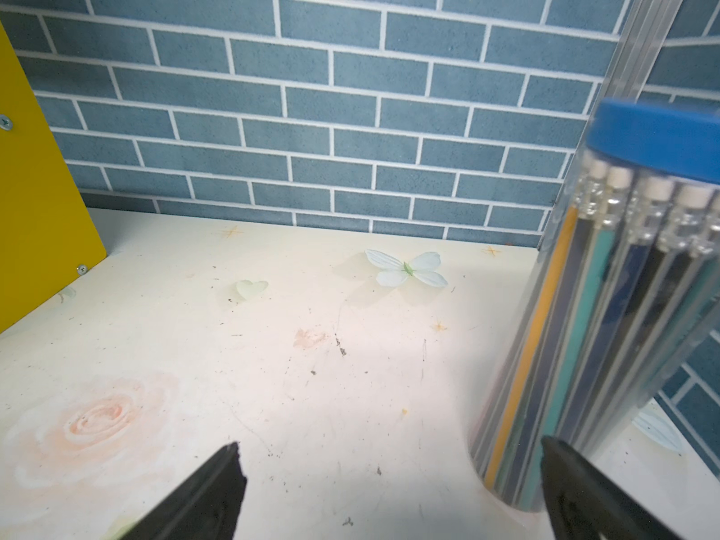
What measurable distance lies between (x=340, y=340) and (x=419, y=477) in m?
0.130

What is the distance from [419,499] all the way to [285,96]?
0.443 metres

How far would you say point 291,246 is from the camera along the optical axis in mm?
427

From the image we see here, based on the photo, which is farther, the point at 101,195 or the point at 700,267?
the point at 101,195

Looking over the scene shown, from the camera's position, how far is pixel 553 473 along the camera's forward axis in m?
0.080

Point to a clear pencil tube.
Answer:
(602, 327)

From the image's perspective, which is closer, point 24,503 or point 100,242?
point 24,503

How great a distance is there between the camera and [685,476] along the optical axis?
196mm

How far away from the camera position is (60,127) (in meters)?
0.475

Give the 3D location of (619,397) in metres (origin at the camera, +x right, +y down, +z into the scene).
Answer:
(0.106, 0.048, 0.114)

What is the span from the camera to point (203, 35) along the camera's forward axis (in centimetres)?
39.7

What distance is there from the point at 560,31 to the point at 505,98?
8.4cm

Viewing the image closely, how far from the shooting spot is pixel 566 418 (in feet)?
0.429

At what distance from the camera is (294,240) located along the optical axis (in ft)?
1.442

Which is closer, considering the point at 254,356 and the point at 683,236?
the point at 683,236

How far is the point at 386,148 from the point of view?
44.2cm

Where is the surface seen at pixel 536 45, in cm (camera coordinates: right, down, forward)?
(21.8, -25.7, 36.4)

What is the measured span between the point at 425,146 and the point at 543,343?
0.361 m
